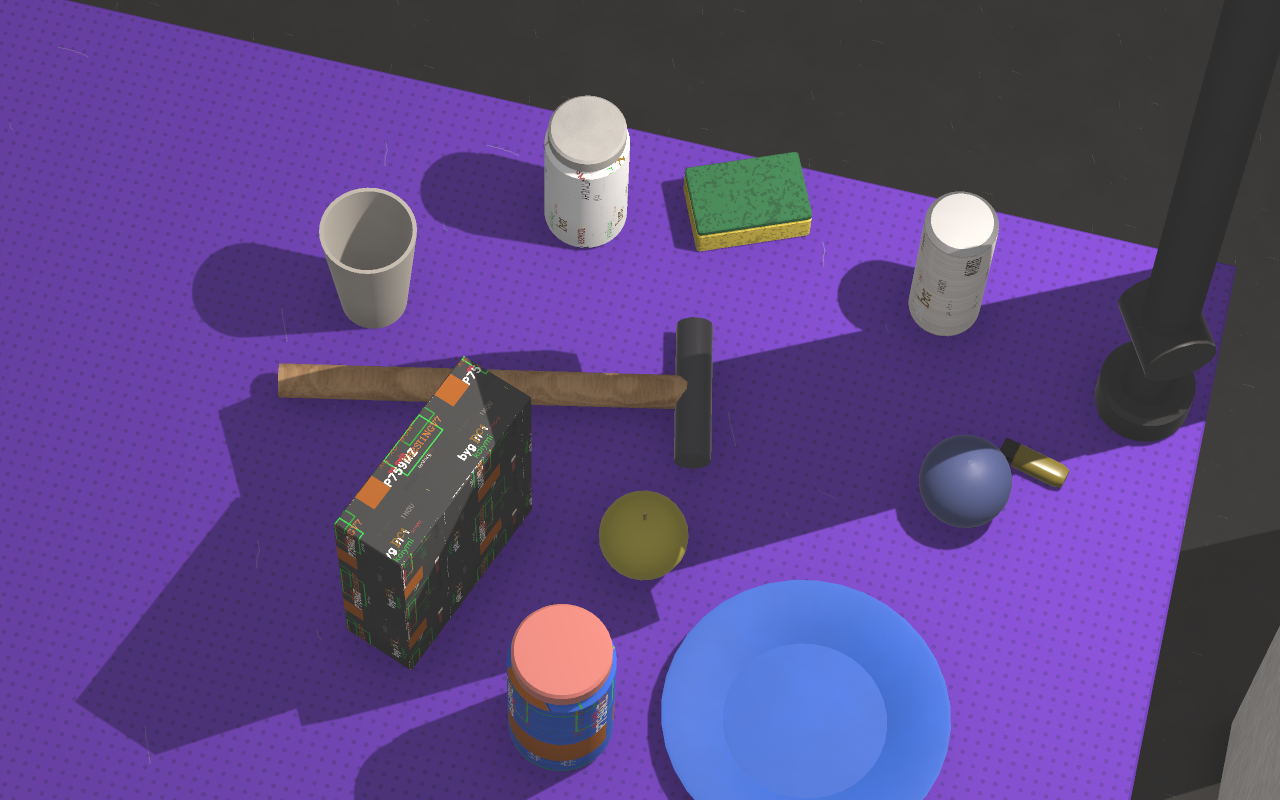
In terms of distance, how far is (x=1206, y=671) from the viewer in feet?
11.64

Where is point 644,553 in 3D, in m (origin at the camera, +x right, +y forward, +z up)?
(0.003, 2.551, -0.108)

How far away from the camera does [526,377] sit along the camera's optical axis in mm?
2636

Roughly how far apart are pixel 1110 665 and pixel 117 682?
2.307 feet

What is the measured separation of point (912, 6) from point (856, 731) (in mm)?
1481

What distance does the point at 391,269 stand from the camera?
8.469ft

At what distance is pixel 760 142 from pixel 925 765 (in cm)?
137.2

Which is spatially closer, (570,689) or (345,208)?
(570,689)

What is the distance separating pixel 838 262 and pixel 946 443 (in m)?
0.20

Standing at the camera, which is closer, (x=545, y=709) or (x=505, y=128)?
(x=545, y=709)

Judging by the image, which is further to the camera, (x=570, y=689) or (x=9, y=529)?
(x=9, y=529)

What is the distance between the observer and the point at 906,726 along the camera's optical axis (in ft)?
8.35

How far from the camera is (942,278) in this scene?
260.4cm

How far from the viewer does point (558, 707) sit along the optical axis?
7.944 feet

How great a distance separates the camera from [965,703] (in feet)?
8.41

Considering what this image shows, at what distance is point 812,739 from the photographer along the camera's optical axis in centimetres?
254.4

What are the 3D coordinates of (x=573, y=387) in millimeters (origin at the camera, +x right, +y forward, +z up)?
(-48, 2634, 9)
